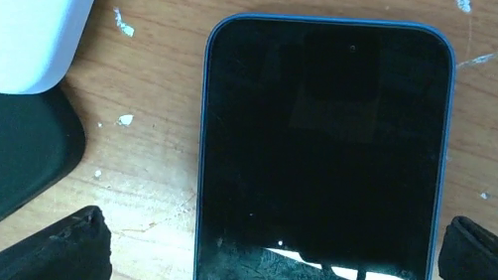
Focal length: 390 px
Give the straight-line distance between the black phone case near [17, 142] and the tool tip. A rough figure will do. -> 3 in
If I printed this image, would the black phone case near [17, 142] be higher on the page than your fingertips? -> yes
